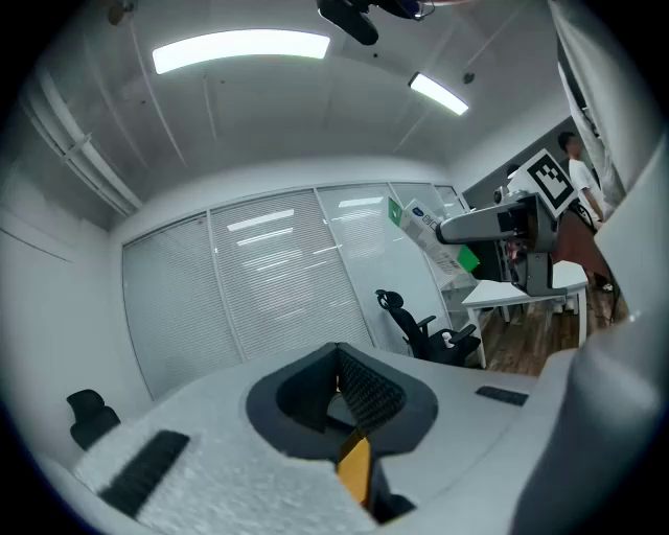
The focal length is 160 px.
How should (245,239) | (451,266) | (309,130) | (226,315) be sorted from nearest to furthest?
(451,266) < (226,315) < (245,239) < (309,130)

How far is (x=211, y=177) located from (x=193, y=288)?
113.8 cm

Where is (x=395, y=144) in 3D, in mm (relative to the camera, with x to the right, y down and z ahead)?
(1038, -2089, 2212)

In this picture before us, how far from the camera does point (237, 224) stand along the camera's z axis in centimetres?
126.6

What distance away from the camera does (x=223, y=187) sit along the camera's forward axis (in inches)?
50.24

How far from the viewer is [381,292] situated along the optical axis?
1242mm

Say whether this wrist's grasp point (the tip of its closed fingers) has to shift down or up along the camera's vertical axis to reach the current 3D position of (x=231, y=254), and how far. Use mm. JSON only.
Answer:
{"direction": "up", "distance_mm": 154}

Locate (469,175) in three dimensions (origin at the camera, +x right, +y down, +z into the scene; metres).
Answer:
(2.844, -1.933, 2.445)

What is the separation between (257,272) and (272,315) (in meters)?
0.37

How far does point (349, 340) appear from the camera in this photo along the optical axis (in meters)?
1.31

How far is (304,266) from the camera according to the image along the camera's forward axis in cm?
135.6

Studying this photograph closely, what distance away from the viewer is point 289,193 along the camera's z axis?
4.845 ft

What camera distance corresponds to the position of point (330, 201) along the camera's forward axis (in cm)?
159.9

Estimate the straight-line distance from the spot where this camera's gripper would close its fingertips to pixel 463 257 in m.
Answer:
0.15

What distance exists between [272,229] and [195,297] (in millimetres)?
872

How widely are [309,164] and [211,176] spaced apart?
3.557ft

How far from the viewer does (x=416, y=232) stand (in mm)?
179

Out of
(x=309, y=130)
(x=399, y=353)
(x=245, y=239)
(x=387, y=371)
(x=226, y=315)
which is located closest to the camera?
(x=387, y=371)

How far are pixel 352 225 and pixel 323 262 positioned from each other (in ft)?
1.72

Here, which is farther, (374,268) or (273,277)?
(374,268)

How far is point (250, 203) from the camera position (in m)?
1.34

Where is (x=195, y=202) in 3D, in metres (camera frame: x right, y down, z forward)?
(-1.329, -0.616, 1.159)

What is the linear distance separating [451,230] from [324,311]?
49.93 inches

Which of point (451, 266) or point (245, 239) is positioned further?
point (245, 239)

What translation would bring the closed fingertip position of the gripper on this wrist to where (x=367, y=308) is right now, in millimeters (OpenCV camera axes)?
(294, 343, 1316)

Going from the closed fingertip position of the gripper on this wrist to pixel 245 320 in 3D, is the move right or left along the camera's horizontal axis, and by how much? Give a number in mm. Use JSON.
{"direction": "left", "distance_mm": 716}
